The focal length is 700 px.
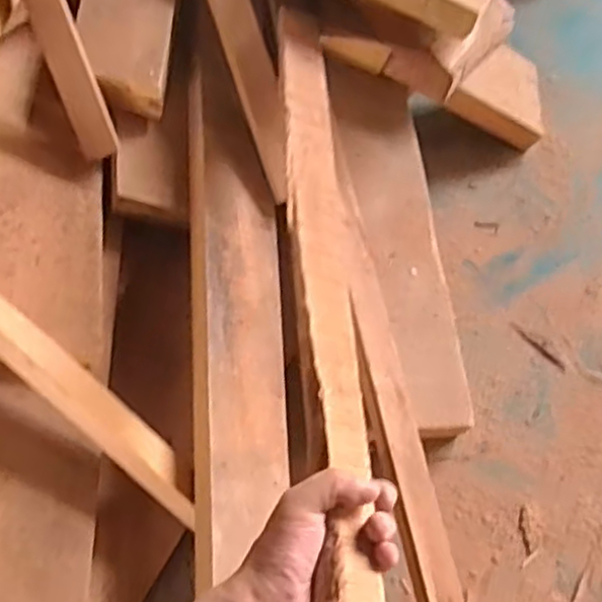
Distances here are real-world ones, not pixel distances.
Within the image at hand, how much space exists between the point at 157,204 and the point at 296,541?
1.809 feet

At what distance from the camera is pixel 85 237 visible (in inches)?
33.87

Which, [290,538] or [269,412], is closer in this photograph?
[290,538]

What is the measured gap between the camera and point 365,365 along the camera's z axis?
2.644 feet

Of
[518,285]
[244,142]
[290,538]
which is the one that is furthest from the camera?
[518,285]

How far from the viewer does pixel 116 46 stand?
902 mm

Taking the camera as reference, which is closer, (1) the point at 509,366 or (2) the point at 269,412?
(2) the point at 269,412

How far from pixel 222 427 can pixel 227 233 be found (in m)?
0.247

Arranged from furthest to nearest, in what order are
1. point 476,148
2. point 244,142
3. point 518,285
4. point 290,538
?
point 476,148, point 518,285, point 244,142, point 290,538

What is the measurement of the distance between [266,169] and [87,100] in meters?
0.223

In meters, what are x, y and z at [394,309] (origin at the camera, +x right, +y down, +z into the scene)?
(0.121, 0.012, 0.901)

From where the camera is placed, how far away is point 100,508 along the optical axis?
30.77 inches

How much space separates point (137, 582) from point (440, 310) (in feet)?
1.620

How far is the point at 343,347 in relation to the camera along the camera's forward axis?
0.573m

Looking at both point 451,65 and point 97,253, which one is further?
point 451,65

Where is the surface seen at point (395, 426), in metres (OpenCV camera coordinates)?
(0.107, 0.142, 0.781)

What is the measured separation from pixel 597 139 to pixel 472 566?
751 millimetres

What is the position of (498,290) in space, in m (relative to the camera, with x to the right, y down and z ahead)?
(0.286, -0.015, 1.014)

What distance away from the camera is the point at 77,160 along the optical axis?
89.0 cm

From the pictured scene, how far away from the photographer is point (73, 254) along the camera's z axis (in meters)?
0.845

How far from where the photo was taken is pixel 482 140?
116.1cm

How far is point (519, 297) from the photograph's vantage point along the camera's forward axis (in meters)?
1.006

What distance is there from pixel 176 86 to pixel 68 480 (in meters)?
0.536
